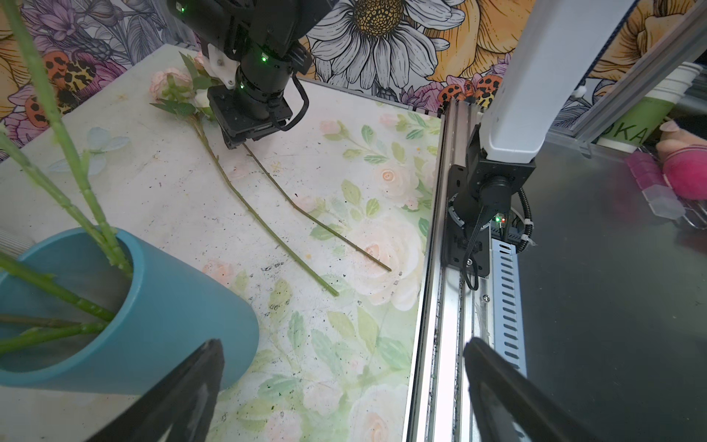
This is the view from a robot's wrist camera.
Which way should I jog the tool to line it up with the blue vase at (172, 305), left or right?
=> left
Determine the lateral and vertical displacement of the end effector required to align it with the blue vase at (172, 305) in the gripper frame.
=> Left 10.2 cm, then down 2.3 cm
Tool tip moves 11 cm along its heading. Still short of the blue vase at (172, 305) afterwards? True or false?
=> False
